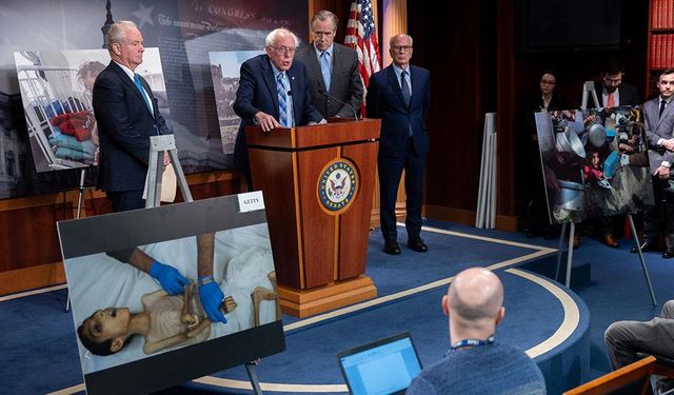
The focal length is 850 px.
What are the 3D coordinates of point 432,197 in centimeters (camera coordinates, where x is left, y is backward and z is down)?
(-91, -813, 0)

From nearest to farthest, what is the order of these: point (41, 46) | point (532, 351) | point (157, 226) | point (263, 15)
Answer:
point (157, 226)
point (532, 351)
point (41, 46)
point (263, 15)

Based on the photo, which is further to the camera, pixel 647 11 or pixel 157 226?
pixel 647 11

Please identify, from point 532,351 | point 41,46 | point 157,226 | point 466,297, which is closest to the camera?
point 466,297

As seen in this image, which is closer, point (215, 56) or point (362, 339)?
point (362, 339)

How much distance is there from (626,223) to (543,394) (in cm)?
555

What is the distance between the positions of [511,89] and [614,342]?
3.96m

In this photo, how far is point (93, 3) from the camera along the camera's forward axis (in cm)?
565

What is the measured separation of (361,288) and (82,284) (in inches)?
93.5

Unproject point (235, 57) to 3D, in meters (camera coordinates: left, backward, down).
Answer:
(0.76, -6.32, -1.05)

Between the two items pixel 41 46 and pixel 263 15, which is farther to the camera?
pixel 263 15

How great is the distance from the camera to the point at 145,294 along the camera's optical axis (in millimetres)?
2906

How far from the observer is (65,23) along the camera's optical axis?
218 inches

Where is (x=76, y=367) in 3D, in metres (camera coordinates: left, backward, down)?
(1.25, -4.07, 0.82)

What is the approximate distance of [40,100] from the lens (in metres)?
5.23

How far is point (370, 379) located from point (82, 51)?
362cm

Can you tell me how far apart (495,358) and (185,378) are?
1.37m

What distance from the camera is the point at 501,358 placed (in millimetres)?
2033

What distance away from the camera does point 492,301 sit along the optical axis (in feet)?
6.70

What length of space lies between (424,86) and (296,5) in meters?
1.36

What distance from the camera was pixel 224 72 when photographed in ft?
20.6

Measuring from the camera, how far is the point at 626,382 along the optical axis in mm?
2361

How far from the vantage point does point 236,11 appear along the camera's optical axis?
6.44 metres
